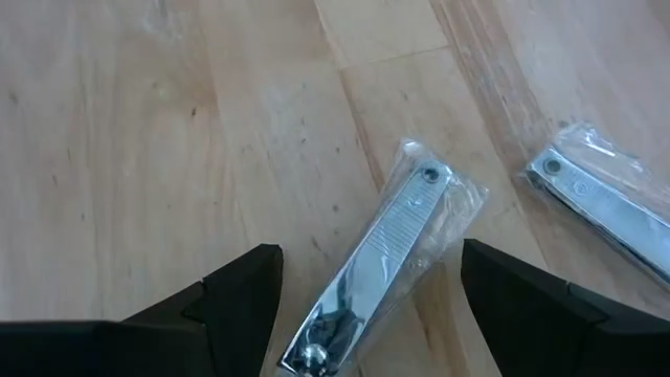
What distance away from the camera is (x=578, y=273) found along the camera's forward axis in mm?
111

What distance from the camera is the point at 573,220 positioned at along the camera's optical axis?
11.5cm

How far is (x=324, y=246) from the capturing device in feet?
0.359

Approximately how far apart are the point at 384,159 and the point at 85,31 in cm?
11.6

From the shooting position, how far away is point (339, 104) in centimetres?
12.0

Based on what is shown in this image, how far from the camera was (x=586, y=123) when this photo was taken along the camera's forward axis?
121 mm

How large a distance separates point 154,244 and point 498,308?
0.334ft

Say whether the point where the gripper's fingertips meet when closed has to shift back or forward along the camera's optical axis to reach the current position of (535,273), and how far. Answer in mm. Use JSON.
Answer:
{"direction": "back", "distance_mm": 30}

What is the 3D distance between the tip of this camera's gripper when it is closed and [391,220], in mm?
13

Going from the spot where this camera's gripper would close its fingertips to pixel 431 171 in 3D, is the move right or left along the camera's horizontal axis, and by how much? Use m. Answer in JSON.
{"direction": "right", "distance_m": 0.020}

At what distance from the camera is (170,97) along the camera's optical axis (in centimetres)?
11.7

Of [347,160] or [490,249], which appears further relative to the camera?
[347,160]

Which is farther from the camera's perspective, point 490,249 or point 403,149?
point 403,149

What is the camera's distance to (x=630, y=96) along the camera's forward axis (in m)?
0.125

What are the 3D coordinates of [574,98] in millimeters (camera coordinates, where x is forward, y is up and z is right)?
(124, 34, 87)

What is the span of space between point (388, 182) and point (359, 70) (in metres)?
0.043

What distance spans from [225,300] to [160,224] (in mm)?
55

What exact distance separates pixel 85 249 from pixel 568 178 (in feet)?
0.517

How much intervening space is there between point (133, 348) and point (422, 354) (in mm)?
88

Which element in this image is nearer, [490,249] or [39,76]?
[490,249]

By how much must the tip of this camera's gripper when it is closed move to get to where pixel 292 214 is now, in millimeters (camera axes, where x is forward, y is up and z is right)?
(2, 12, -25)

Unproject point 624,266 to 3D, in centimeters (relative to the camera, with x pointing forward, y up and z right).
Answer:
(11.2, -2.5, 9.6)

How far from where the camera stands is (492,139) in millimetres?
120

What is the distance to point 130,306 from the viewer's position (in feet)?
0.337

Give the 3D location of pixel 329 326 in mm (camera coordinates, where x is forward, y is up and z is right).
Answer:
(96, -38, -2)
